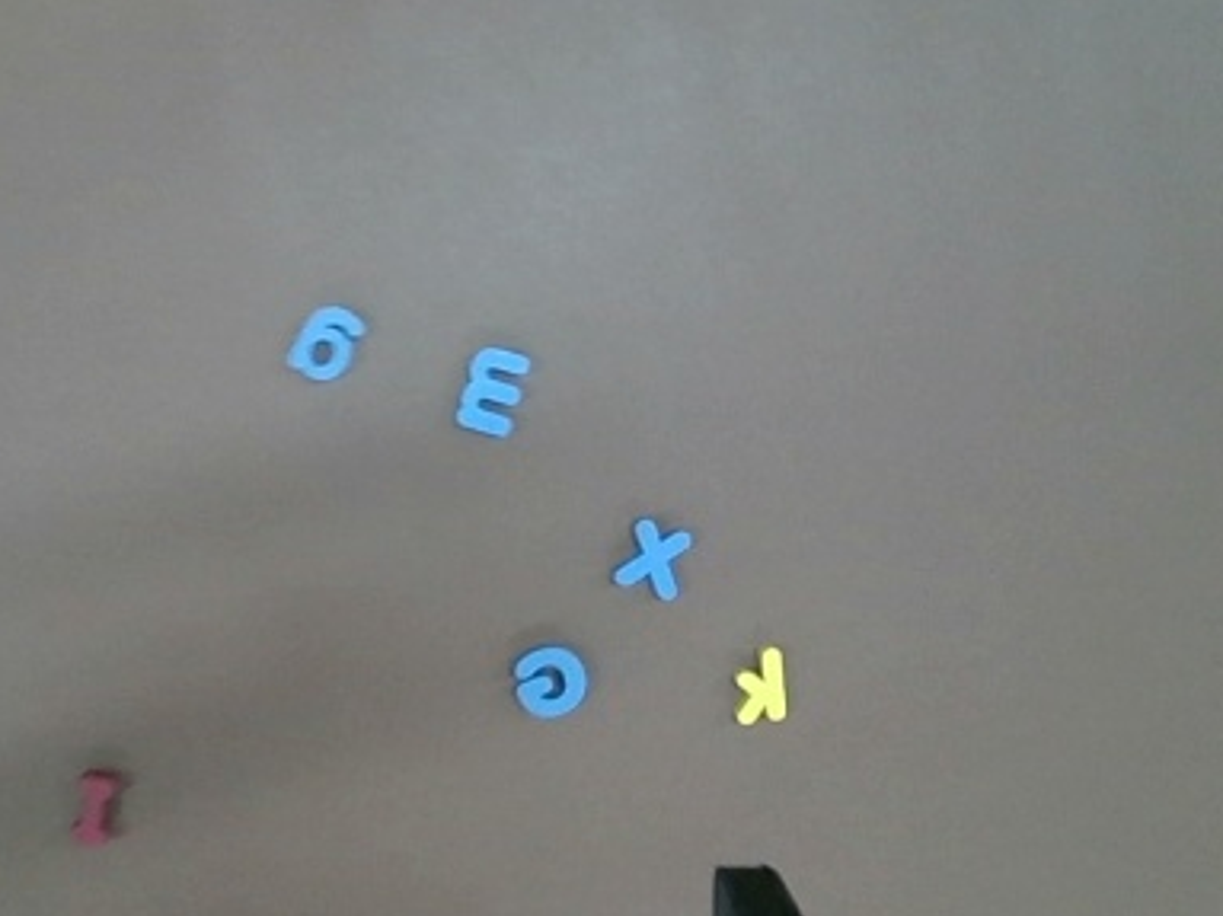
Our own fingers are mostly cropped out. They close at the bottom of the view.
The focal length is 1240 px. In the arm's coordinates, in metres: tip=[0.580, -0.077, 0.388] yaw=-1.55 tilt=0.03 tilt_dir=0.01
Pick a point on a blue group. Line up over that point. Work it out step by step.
Blue group: pixel (493, 394)
Where the gripper would land: (403, 491)
Gap right in the picture ≈ 0.040 m
Gap up in the picture ≈ 0.043 m
Picture right, in the arm's axes = (cos(yaw), sin(yaw)) = (cos(-1.55), sin(-1.55)) = (0.021, -1.000)
Picture up, in the arm's axes = (-sin(yaw), cos(yaw)) = (1.000, 0.021)
Move = gap right * picture right + gap up * picture up = 0.040 * (0.021, -1.000) + 0.043 * (1.000, 0.021) = (0.044, -0.039) m
Goal = tip + move = (0.580, -0.077) + (0.044, -0.039) = (0.624, -0.116) m
Length of the move = sqrt(0.044^2 + (-0.039)^2) = 0.059 m
Lined up before the move (within 0.02 m)? 0.059 >= 0.02, so no
